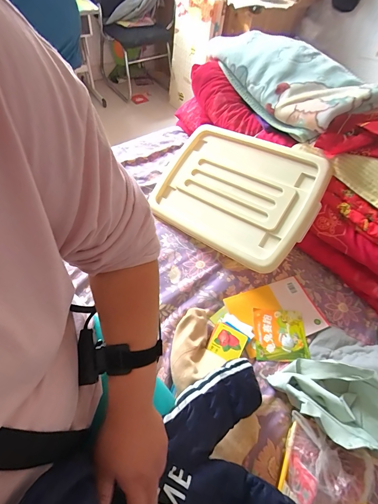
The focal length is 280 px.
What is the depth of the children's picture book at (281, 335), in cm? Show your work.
Endpoints: (253, 337), (306, 337)
True span ≈ 13.9 cm
Apparent span = 306 − 253 = 53 px
Depth = focal length × true span ÷ apparent span = 280 × 13.9 ÷ 53 = 73.4 cm
